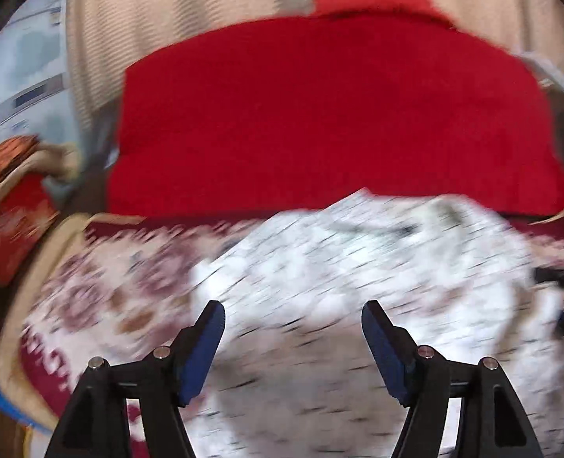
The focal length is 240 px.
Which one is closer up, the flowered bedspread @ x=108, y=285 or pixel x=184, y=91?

the flowered bedspread @ x=108, y=285

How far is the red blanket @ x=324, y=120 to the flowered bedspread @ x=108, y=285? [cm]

50.6cm

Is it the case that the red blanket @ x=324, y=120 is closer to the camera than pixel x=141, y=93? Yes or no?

yes

